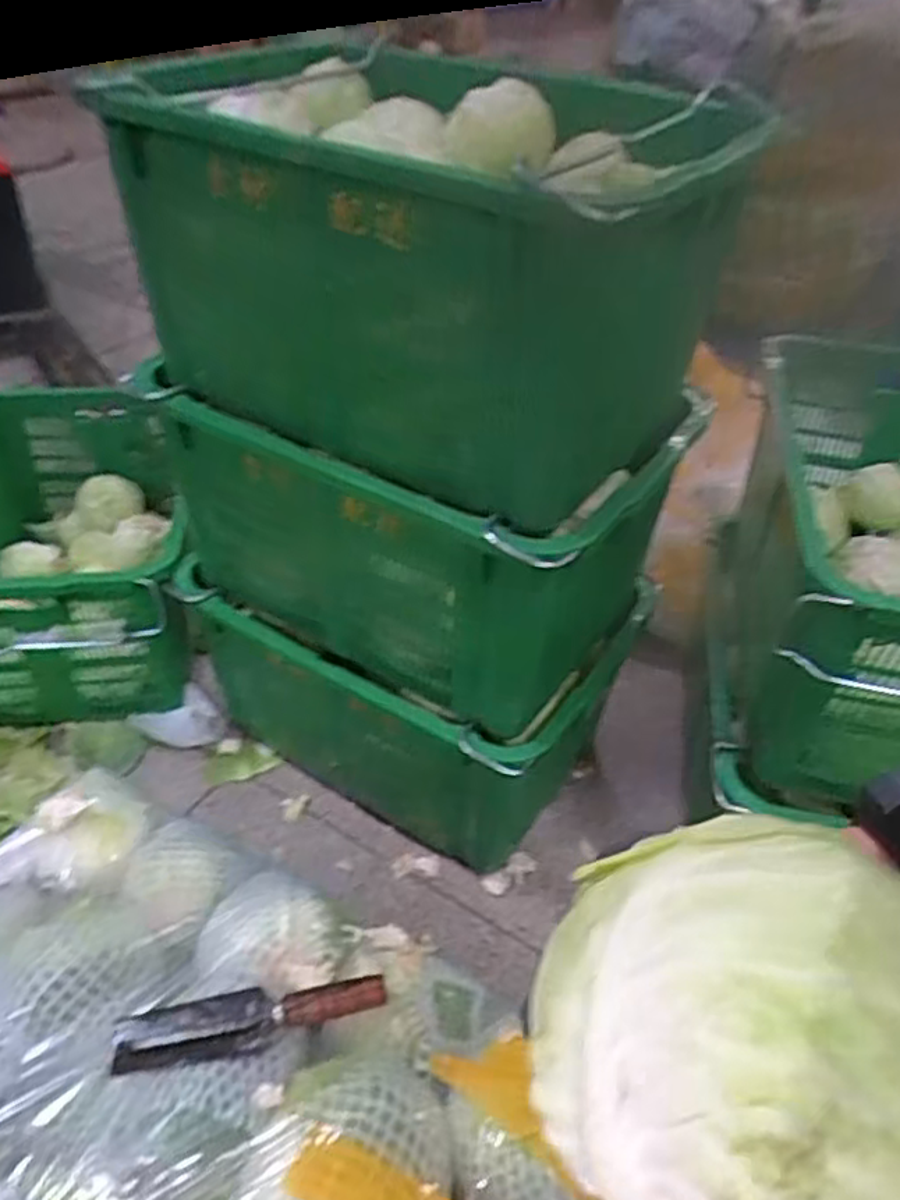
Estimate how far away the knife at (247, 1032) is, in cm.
78.3
